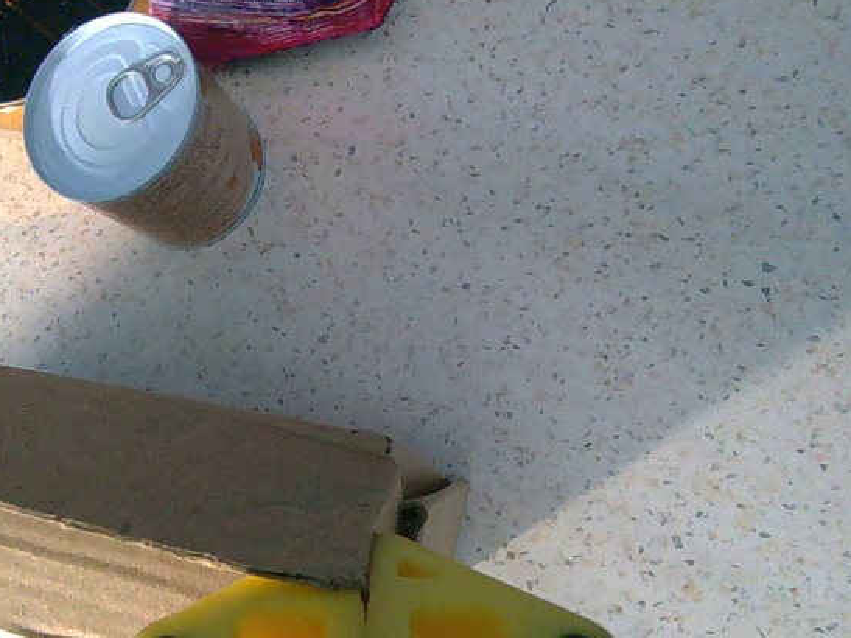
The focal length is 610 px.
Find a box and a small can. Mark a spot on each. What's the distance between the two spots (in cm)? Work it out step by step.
Box: pixel (49, 511), depth ≈ 8.8 cm
Small can: pixel (134, 133), depth ≈ 22.3 cm
Gap across the image ≈ 10.9 cm
Depth gap = 22.3 − 8.8 = 13.5 cm
Distance = √(gap across the image² + depth gap²) = √(10.9² + 13.5²) = 17.4 cm
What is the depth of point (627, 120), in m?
0.24
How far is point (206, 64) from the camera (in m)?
0.28
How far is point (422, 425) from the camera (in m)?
0.24
